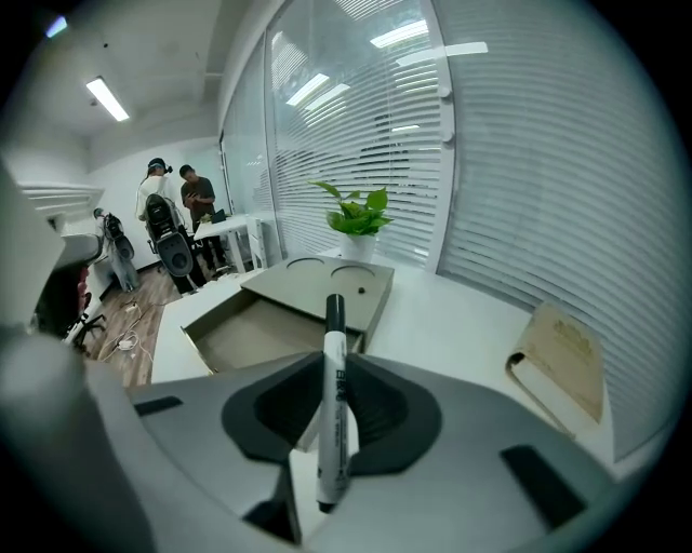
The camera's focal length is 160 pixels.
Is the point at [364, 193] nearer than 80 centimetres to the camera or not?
yes

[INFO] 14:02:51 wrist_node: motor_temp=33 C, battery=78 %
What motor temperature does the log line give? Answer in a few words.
33 C

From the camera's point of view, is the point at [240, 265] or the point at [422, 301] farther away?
The point at [240, 265] is more distant.

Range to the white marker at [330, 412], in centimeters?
I'd estimate 8.9 centimetres.

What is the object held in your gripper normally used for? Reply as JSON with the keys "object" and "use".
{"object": "marker", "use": "writing or drawing"}

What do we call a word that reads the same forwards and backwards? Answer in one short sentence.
It is called a palindrome.

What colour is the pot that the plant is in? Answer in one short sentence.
The plant's pot is white.

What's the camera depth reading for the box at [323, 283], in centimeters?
27.8 centimetres.

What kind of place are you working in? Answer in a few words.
An indoor office or lab

